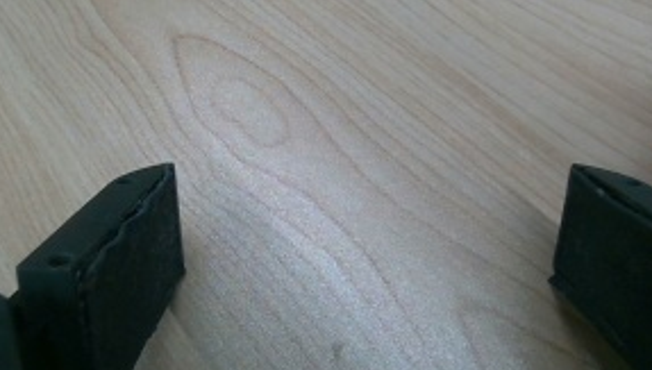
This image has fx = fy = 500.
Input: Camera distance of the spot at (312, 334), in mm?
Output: 98 mm
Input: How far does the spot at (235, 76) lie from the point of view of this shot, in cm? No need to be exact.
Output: 13 cm
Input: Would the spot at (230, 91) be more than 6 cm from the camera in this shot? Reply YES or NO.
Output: YES
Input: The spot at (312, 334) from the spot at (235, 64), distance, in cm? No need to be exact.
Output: 7 cm
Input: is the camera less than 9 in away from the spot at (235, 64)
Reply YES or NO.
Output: YES
